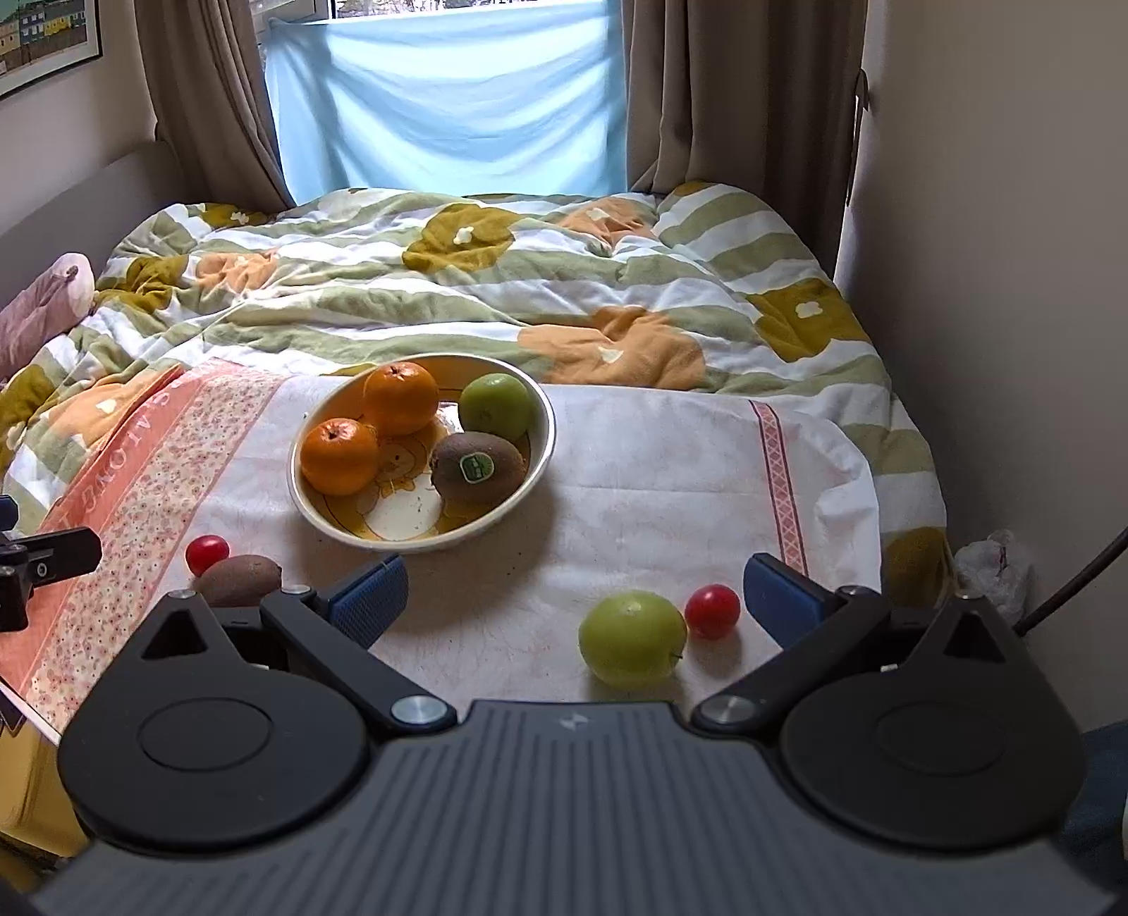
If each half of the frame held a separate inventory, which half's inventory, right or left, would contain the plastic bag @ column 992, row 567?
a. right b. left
a. right
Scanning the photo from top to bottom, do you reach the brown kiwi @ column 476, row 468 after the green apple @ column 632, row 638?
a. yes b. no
b. no
